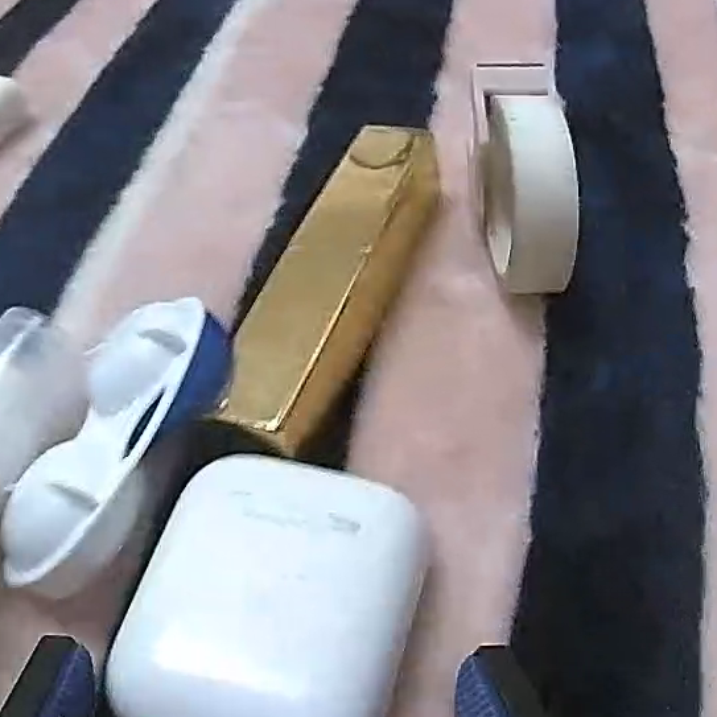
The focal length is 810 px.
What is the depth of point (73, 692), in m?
0.106
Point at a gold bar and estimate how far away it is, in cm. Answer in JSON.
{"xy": [305, 336], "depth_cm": 14.7}
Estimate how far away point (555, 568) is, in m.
0.130
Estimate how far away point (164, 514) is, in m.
0.147
